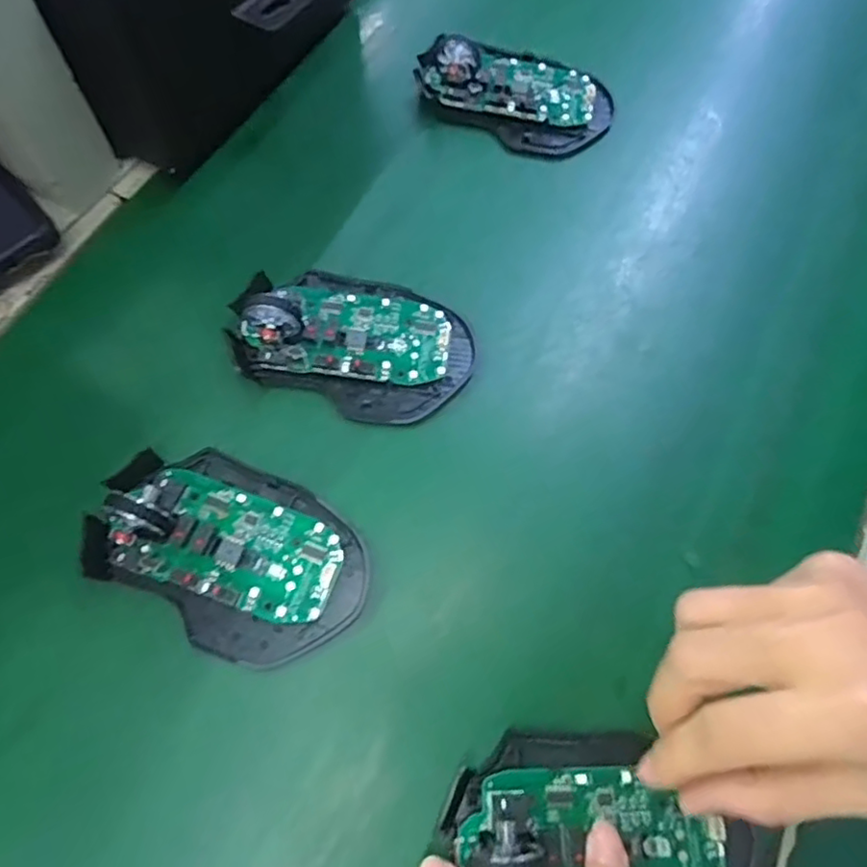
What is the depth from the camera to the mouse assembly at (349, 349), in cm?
29.6
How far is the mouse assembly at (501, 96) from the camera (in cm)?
36.8
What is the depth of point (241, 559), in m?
0.242
